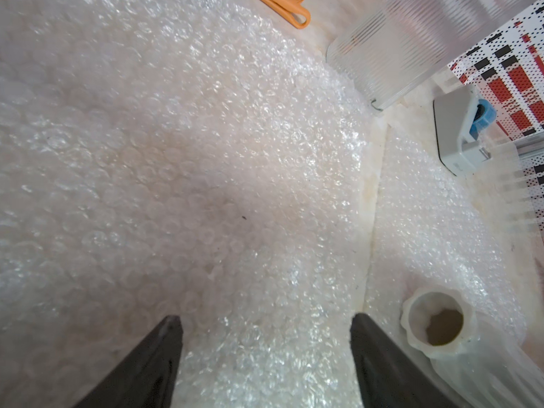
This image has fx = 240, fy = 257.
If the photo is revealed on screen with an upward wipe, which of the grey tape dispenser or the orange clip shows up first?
The grey tape dispenser

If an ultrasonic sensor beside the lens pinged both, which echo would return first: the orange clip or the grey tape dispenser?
The orange clip

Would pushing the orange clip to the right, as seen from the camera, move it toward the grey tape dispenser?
Yes

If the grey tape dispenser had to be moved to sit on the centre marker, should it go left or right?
Left

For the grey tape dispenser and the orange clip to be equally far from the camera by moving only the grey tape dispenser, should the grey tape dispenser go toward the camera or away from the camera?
Toward the camera

